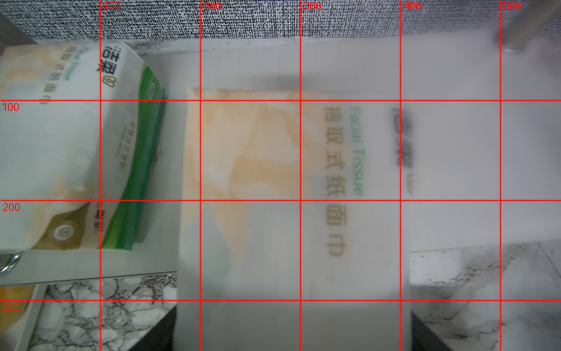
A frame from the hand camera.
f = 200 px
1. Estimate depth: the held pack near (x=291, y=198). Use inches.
2.5
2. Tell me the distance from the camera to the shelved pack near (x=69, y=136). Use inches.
4.5
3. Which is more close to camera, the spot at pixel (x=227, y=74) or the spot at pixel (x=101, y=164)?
spot at pixel (x=101, y=164)
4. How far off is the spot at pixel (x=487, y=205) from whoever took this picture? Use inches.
5.7
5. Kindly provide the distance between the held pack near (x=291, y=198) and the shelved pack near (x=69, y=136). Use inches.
5.6
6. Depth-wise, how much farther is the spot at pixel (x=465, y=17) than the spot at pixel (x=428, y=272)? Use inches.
3.9
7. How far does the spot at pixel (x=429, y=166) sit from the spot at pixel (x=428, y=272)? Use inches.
4.2
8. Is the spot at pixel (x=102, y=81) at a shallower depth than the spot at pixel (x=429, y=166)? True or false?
true
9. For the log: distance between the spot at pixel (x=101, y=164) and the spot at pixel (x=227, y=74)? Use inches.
5.0
